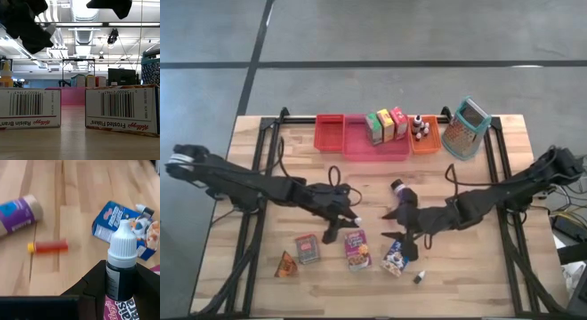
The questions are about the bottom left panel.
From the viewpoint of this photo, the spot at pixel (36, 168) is 0.41 m away.
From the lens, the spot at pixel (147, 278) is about 0.07 m away.
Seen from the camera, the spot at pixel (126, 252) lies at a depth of 0.08 m.
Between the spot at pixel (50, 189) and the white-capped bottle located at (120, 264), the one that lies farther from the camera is the spot at pixel (50, 189).
